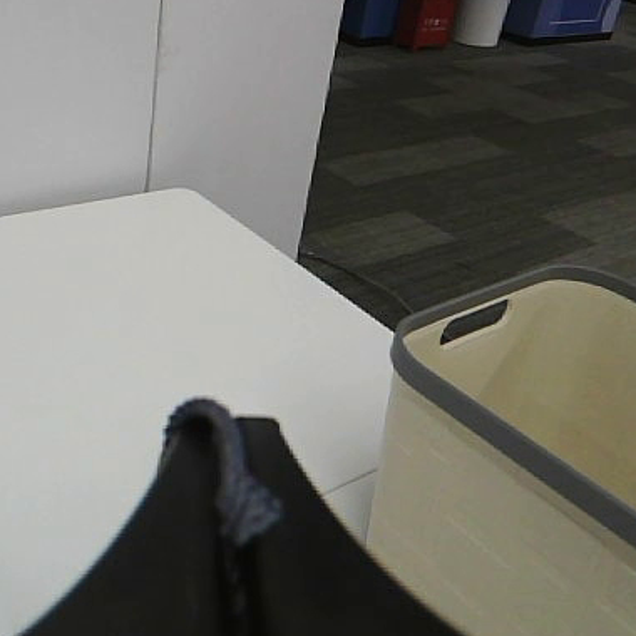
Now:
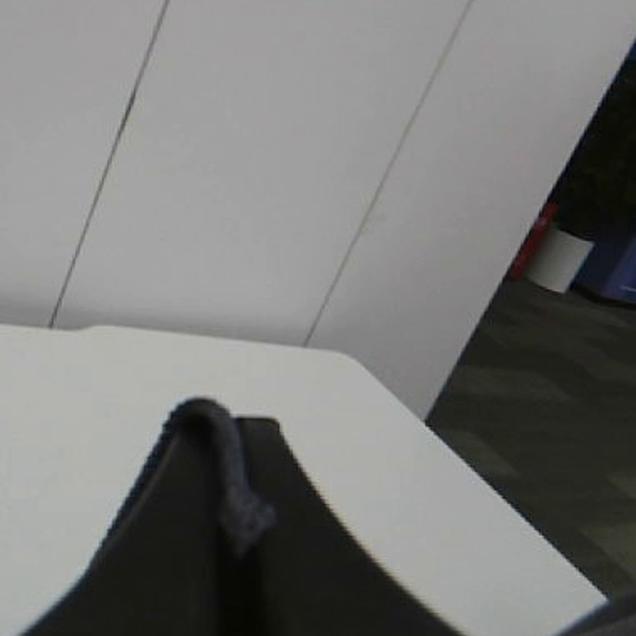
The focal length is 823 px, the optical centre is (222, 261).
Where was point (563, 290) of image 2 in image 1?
[493, 43]
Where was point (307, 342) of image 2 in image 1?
[147, 183]
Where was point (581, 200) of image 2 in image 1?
out of view
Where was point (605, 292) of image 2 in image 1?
[534, 33]
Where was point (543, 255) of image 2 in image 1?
[466, 13]
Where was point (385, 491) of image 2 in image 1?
[198, 304]
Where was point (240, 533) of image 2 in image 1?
on the gripper
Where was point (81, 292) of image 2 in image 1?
out of view
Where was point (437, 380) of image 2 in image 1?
[298, 183]
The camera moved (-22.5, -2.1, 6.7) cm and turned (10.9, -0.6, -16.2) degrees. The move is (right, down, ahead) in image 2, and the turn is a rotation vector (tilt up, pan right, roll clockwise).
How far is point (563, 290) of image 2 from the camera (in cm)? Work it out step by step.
Same point in image 1: (493, 43)
Lens distortion: small
With the camera's turn undone = (493, 43) rotated by (-10.9, 0.6, 16.2) degrees = (524, 285)
Disparity in x = 524 - 563 = -39 px
Pixels from centre = 524 - 222 = 302 px
Depth = (focal length * move right - pixels from centre * move ahead) / disparity = (823 * (-22.5) - 302 * 6.7) / (-39) = (-18517.5 - 2023.4) / (-39) = -20540.9 / (-39) = 526.7 cm
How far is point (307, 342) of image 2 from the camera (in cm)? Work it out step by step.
Same point in image 1: (147, 183)
Lens distortion: small
With the camera's turn undone = (147, 183) rotated by (-10.9, 0.6, 16.2) degrees = (158, 321)
Disparity in x = 158 - 307 = -149 px
Pixels from centre = 158 - 222 = -64 px
Depth = (focal length * move right - pixels from centre * move ahead) / disparity = (823 * (-22.5) - (-64) * 6.7) / (-149) = (-18517.5 - (-428.8)) / (-149) = -18088.7 / (-149) = 121.4 cm
